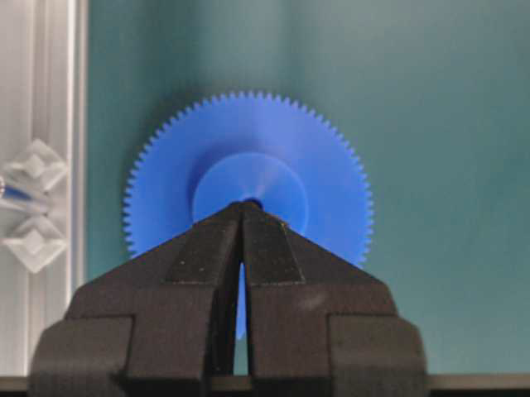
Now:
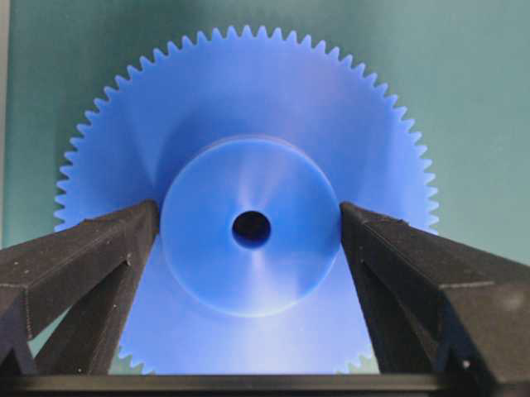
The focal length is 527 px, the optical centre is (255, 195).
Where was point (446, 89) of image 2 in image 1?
[370, 142]
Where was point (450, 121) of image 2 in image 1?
[378, 160]
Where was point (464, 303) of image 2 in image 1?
on the gripper
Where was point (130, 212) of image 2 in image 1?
moved
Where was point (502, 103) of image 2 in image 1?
[407, 144]
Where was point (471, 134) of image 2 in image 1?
[393, 166]
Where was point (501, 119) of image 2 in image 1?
[409, 154]
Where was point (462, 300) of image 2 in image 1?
on the gripper
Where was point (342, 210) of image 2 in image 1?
moved
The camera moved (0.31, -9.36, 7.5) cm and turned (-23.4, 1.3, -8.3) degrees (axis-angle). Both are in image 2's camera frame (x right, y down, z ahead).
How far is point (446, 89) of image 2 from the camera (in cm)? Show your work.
Same point in image 1: (370, 142)
Lens distortion: small
With the camera's turn undone = (370, 142) rotated by (23.4, -1.3, 8.3) degrees = (396, -77)
Shift in y = -77 - 89 = -166 px
Pixels from centre = -77 - 195 = -272 px
Depth = (focal length × move down - pixels from centre × move ahead) / shift = (527 × (-9.36) - (-272) × 7.5) / (-166) = (-4932.72 - (-2040)) / (-166) = -2892.72 / (-166) = 17.4 cm
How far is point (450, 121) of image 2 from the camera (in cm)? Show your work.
Same point in image 1: (378, 160)
Lens distortion: small
With the camera's turn undone = (378, 160) rotated by (23.4, -1.3, 8.3) degrees = (399, -53)
Shift in y = -53 - 121 = -174 px
Pixels from centre = -53 - 195 = -248 px
Depth = (focal length × move down - pixels from centre × move ahead) / shift = (527 × (-9.36) - (-248) × 7.5) / (-174) = (-4932.72 - (-1860)) / (-174) = -3072.72 / (-174) = 17.7 cm
